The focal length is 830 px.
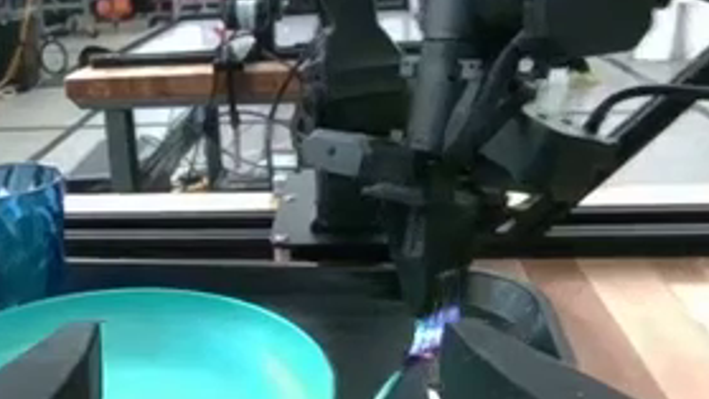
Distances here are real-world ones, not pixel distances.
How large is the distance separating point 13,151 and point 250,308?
3.93 meters

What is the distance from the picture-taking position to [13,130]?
4.44 meters

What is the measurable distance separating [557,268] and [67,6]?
5130 millimetres

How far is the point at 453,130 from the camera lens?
46.2cm

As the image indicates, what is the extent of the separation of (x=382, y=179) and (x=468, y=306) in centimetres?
21.6

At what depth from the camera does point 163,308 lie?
0.54 m

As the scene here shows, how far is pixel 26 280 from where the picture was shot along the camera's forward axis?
52.0 cm

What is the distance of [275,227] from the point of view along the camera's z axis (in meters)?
0.72

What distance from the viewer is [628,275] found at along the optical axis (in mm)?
676

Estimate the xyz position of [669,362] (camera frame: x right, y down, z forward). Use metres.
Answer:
(0.192, 0.102, 0.551)

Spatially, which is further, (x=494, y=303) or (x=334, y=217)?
(x=334, y=217)

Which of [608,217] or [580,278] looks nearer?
[580,278]

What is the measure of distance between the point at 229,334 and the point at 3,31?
541.2cm

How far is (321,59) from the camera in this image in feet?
2.12

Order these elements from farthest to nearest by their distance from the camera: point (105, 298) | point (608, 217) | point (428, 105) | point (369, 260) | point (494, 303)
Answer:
point (608, 217) → point (369, 260) → point (494, 303) → point (105, 298) → point (428, 105)

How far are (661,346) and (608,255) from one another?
15.1 centimetres

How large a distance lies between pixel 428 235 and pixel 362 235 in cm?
20.9

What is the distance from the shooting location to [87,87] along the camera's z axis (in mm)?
1688

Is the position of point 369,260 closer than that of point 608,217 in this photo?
Yes

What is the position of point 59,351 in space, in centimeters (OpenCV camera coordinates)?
(-3.3, 1.7, 8.8)

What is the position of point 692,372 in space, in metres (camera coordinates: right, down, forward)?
(0.200, 0.105, 0.538)

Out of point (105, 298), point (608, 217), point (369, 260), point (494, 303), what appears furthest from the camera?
point (608, 217)

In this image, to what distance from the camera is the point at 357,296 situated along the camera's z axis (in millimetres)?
635
